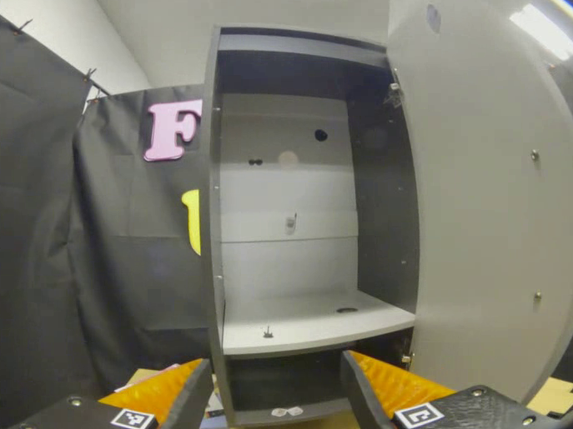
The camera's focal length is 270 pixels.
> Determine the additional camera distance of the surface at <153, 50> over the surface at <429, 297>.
Roughly 148 centimetres.
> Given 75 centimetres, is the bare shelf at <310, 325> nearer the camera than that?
Yes
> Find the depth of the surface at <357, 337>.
It's 39 centimetres away.
